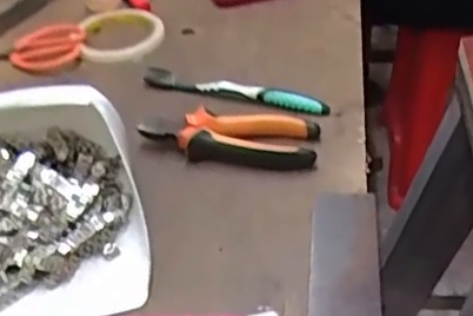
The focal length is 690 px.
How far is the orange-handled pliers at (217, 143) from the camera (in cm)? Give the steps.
Edge pixels: (137, 130), (313, 150)
Physical span parallel to the image plane: about 15.2 cm
Span in pixels = sqrt((313 - 137)^2 + (150 - 130)^2) = 177 px
Distance = focal length * physical span / span in pixels = 690 * 15.2 / 177 = 59.3 cm
